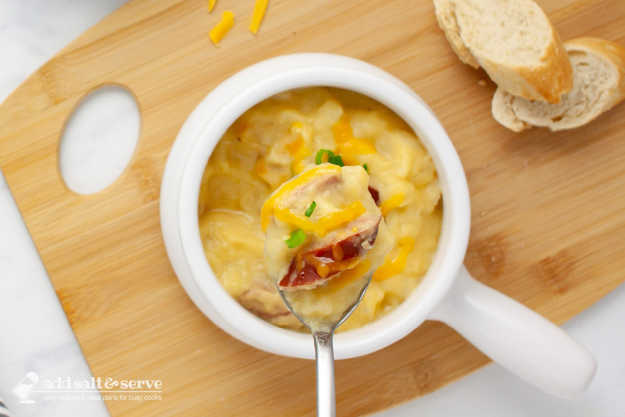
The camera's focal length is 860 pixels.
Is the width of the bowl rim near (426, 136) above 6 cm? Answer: Yes.
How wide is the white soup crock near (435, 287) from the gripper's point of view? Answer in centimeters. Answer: 11.5 cm.
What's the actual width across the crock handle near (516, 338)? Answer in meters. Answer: 0.026 m.
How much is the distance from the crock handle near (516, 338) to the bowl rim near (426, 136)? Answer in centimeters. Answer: 9.3 cm.
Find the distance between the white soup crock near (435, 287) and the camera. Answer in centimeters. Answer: 35.3 cm.
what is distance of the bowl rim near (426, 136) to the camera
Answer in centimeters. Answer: 35.3 cm.
